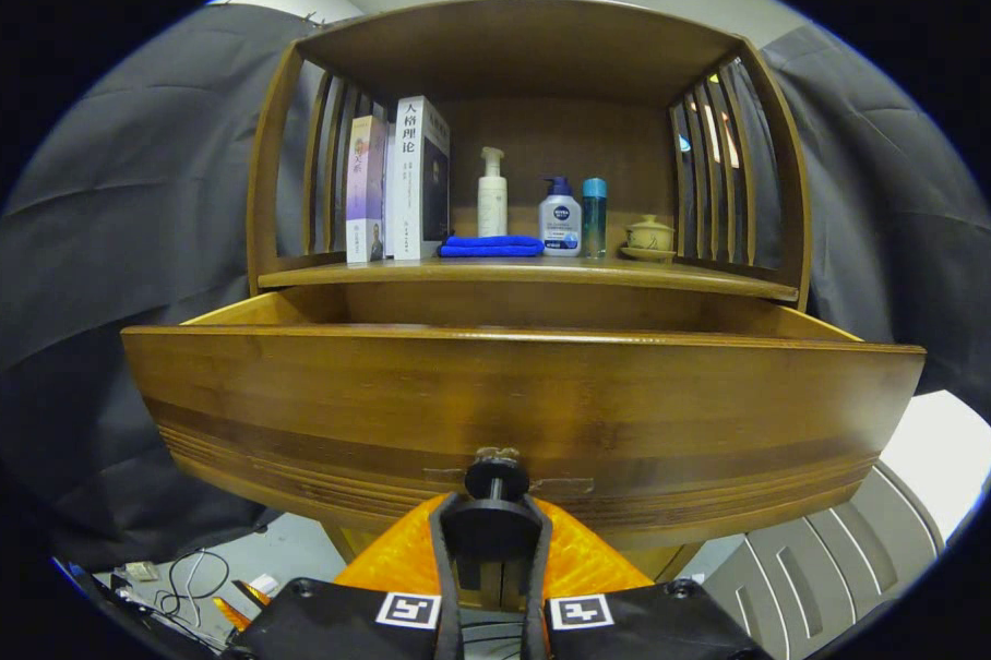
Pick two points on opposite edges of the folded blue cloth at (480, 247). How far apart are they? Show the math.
Real span ≈ 13.2 cm
Opposite edges: (440, 247), (544, 247)
Apparent span = 544 − 440 = 104 px
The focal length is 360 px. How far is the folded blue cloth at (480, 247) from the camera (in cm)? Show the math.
Depth = focal length × real span ÷ apparent span = 360 × 13.2 ÷ 104 = 45.7 cm
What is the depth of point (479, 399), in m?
0.14
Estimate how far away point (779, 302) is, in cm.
25.7
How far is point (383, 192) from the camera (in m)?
0.40
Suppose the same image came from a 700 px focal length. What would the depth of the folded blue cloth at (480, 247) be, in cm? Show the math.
Depth = focal length × real span ÷ apparent span = 700 × 13.2 ÷ 104 = 88.8 cm
